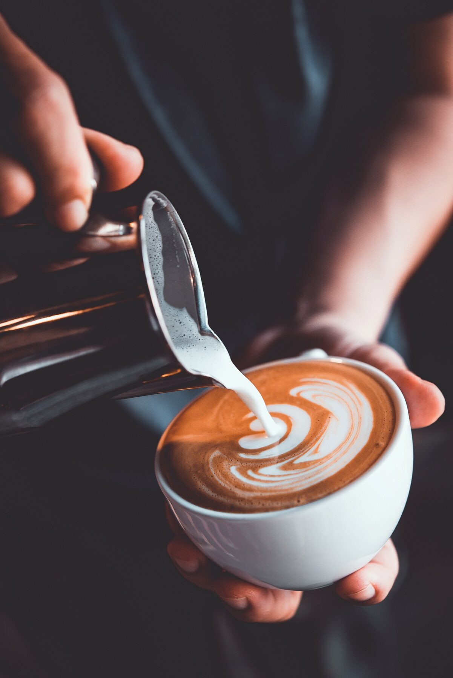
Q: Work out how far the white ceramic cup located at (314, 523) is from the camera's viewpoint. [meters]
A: 0.296 m.
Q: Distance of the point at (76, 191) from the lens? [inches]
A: 10.7 in.
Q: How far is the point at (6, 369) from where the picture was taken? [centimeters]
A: 28.1 cm.
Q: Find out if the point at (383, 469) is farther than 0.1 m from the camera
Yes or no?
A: Yes.
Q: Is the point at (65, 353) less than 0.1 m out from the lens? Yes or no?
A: No.
